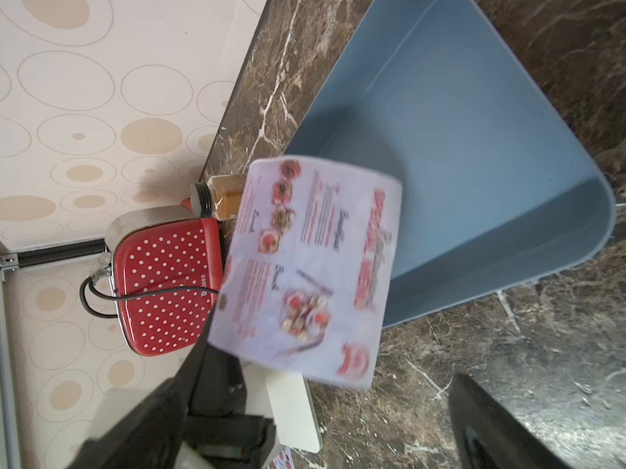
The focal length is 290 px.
Depth reading at the point at x=429, y=19? Roughly is fine. 20 cm.
What's the depth of the point at x=590, y=151 in this frame? Roughly is fine. 15 cm.
So how far away from us is the menu @ x=308, y=273 in this picture? Roughly is fine. 21 cm.
What is the distance between the camera and the point at x=368, y=53? Roughly is fine. 22 cm.
Measure how far the point at x=368, y=53 and the menu @ x=308, y=273 are from each other. Roughly is fine. 16 cm.
How far away from the viewer does the point at x=400, y=163 sit? Roughly is fine. 24 cm.
What's the 3D distance the point at x=429, y=19 to the point at x=400, y=163? Roughly is fine. 9 cm.
